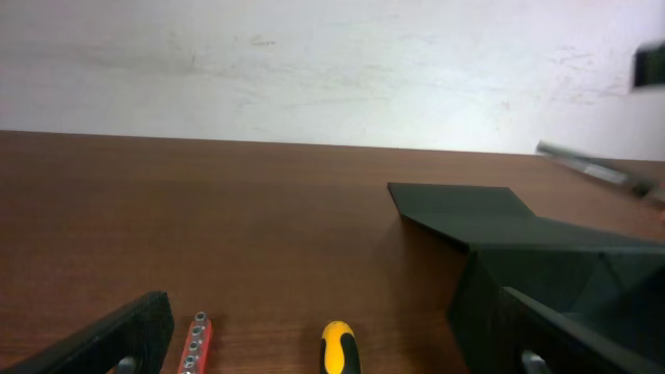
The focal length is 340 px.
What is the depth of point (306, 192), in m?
0.483
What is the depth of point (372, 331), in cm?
29.2
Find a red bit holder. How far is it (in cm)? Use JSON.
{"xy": [197, 344], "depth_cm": 24.9}
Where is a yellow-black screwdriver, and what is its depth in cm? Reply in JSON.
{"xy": [340, 357], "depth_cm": 23.4}
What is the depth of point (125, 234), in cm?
36.9
